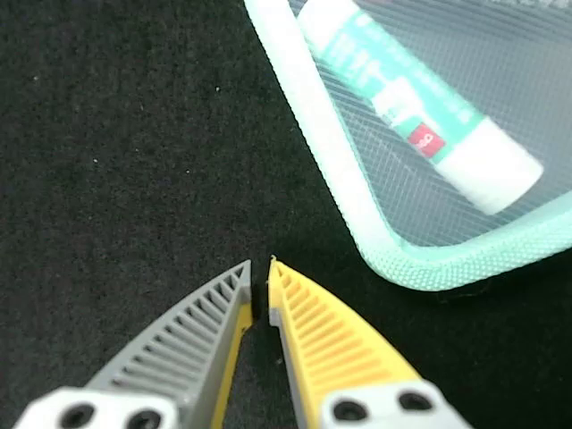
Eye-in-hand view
The glue stick near (420, 107) lies at roughly 14.8 cm from the camera.
The estimated depth of the spot at (368, 371) from the camera is 9.0 cm.
The nearer to the camera, of the spot at (388, 239) and the spot at (158, 232), is the spot at (388, 239).
The range from the camera to the spot at (140, 254) is 16.8 cm.
Looking through the camera, the spot at (129, 49) is about 17.9 cm away.
